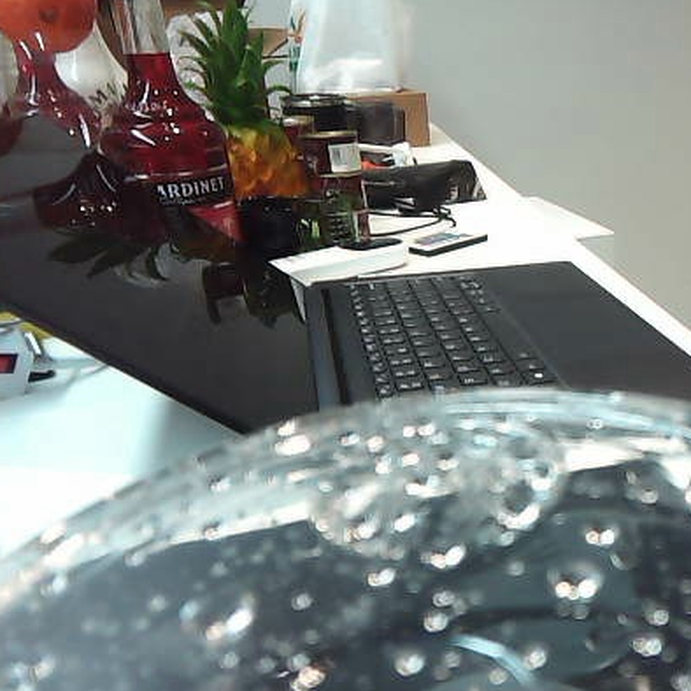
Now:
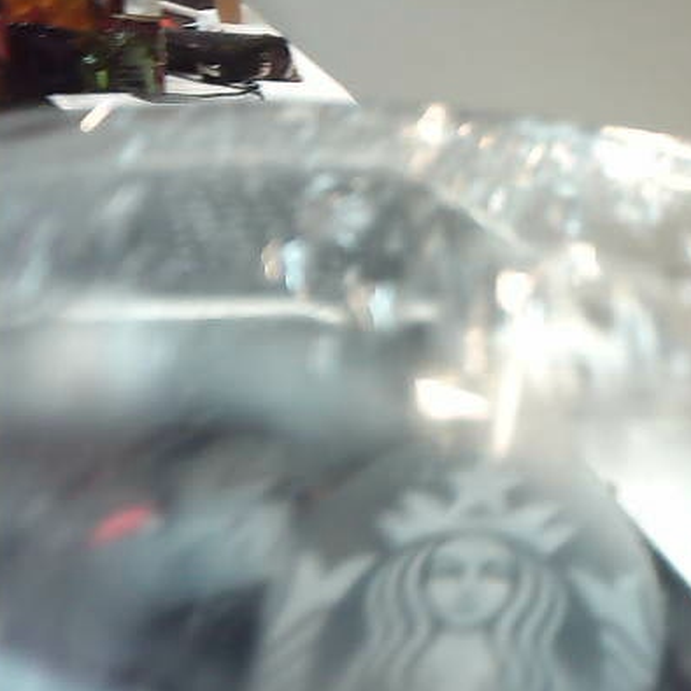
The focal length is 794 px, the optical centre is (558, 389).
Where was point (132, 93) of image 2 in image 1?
[343, 244]
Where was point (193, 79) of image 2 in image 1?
[392, 215]
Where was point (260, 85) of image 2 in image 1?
[451, 209]
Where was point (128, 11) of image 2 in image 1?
[335, 170]
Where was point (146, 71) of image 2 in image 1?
[352, 220]
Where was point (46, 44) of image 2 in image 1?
[269, 217]
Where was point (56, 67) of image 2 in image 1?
[277, 232]
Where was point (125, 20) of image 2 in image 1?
[332, 178]
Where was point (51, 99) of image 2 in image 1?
[275, 264]
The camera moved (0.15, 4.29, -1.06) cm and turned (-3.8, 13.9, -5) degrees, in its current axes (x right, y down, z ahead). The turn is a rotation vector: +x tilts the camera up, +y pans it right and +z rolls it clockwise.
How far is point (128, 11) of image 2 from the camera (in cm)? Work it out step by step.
Match in image 1: (335, 170)
Lens distortion: small
Without the rotation = (335, 170) rotated by (3.8, -13.9, 5) degrees = (125, 55)
Parallax in y = 55 - 11 = 44 px
Pixels from centre = 55 - 389 = -334 px
Depth = (focal length × move down - pixels from centre × move ahead) / parallax = (794 × 4.29 - (-334) × (-1.06)) / 44 = (3406.26 - 354.04) / 44 = 3052.22 / 44 = 69.4 cm
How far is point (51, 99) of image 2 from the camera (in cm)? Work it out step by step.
Match in image 1: (275, 264)
Lens distortion: small
Without the rotation = (275, 264) rotated by (3.8, -13.9, 5) degrees = (43, 152)
Parallax in y = 152 - 99 = 53 px
Pixels from centre = 152 - 389 = -237 px
Depth = (focal length × move down - pixels from centre × move ahead) / parallax = (794 × 4.29 - (-237) × (-1.06)) / 53 = (3406.26 - 251.22) / 53 = 3155.04 / 53 = 59.5 cm
